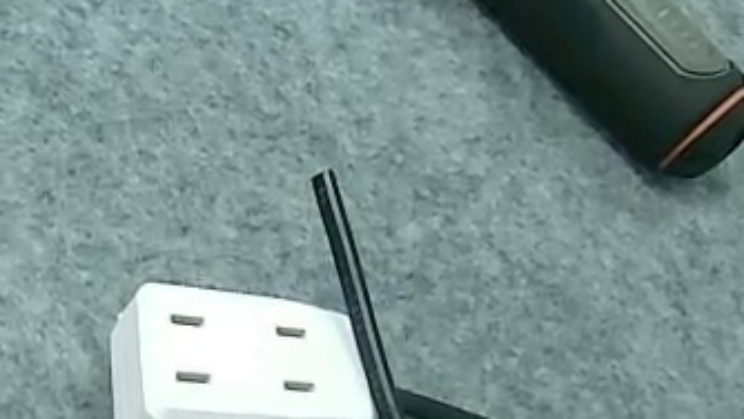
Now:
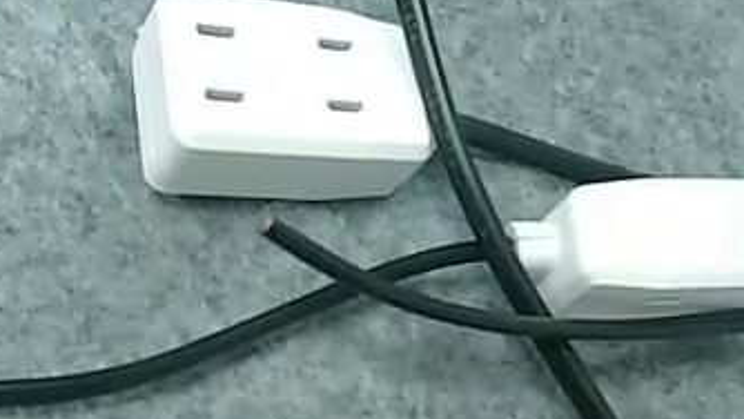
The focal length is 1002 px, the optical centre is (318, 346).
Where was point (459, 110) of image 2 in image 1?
[399, 385]
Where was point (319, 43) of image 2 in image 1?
[277, 330]
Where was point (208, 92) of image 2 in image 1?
[178, 374]
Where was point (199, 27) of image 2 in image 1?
[173, 317]
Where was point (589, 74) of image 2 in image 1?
[513, 354]
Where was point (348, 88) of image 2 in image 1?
[301, 370]
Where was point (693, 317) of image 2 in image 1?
out of view
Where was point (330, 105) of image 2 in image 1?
[286, 386]
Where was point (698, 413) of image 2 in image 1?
out of view
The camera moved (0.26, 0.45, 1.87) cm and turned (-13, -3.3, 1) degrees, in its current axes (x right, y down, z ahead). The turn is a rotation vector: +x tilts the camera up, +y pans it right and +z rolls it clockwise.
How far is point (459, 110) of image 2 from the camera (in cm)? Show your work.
In image 1: (399, 385)
Lens distortion: small
With the camera's turn undone = (399, 385) rotated by (13, 3.3, -1) degrees = (458, 153)
Parallax in y = 153 − 110 = 43 px
Pixels from centre = 153 − 346 = -193 px
Depth = (focal length × move down − pixels from centre × move ahead) / parallax = (1002 × 0.45 − (-193) × 1.87) / 43 = (450.9 − (-360.91)) / 43 = 811.81 / 43 = 18.9 cm
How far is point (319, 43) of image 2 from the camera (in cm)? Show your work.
In image 1: (277, 330)
Lens distortion: small
With the camera's turn undone = (277, 330) rotated by (13, 3.3, -1) degrees = (332, 98)
Parallax in y = 98 − 43 = 55 px
Pixels from centre = 98 − 346 = -248 px
Depth = (focal length × move down − pixels from centre × move ahead) / parallax = (1002 × 0.45 − (-248) × 1.87) / 55 = (450.9 − (-463.76)) / 55 = 914.66 / 55 = 16.6 cm
